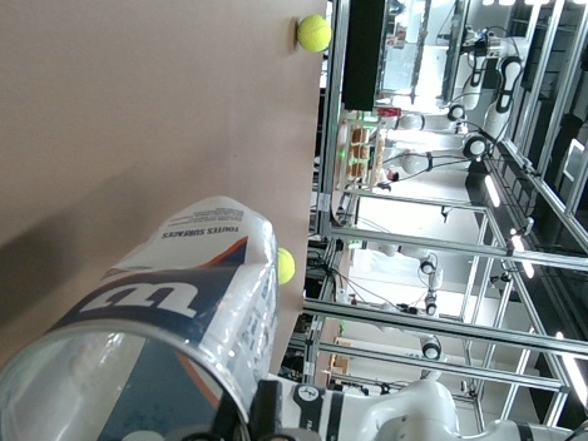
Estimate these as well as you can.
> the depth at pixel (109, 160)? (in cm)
Around 35.1 centimetres.
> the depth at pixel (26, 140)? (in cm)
Around 26.5 centimetres.
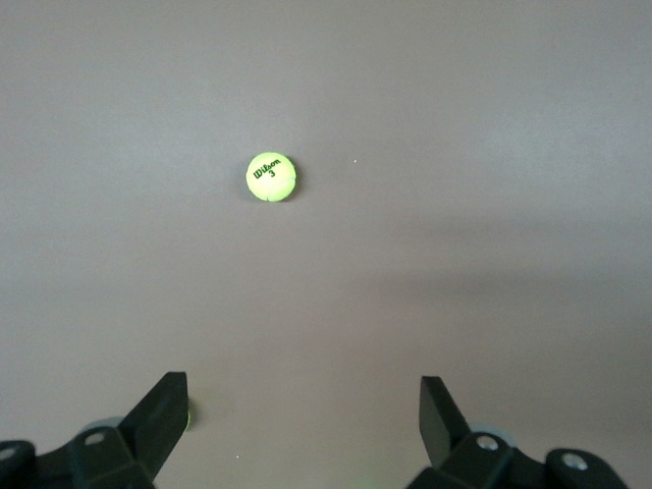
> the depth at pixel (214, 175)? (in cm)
Around 59.4 centimetres.
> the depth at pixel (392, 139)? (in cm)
Around 58.0 centimetres.
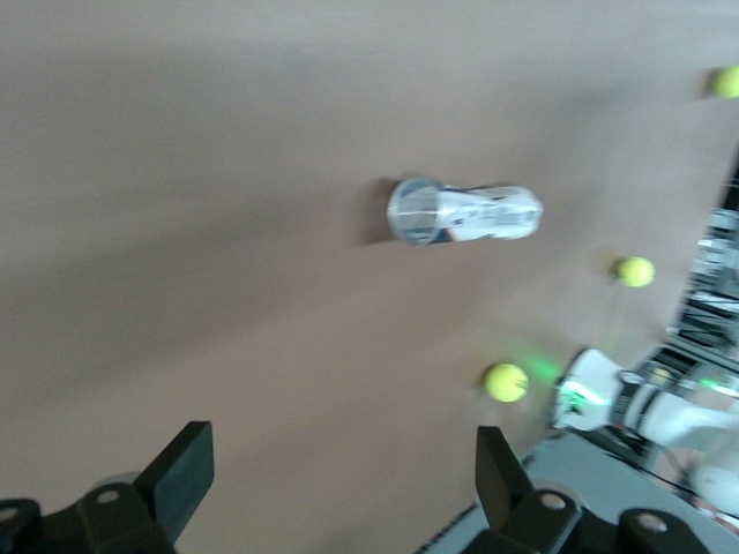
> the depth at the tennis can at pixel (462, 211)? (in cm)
Around 48.2 centimetres.
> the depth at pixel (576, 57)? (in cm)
Around 64.3 centimetres.
